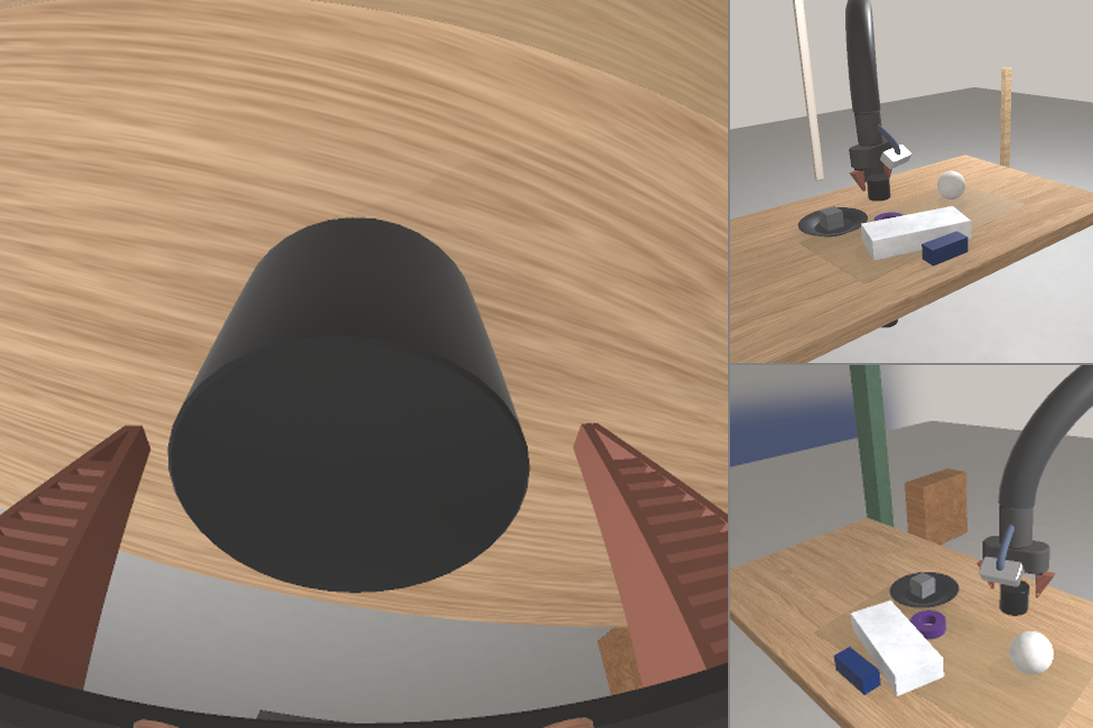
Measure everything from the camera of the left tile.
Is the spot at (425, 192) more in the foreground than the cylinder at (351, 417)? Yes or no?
no

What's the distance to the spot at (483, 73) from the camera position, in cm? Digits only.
8.4

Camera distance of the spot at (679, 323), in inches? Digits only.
4.4

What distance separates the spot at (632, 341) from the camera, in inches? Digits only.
4.5

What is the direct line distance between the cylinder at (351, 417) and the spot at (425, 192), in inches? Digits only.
2.2

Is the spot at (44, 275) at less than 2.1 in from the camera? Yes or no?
no

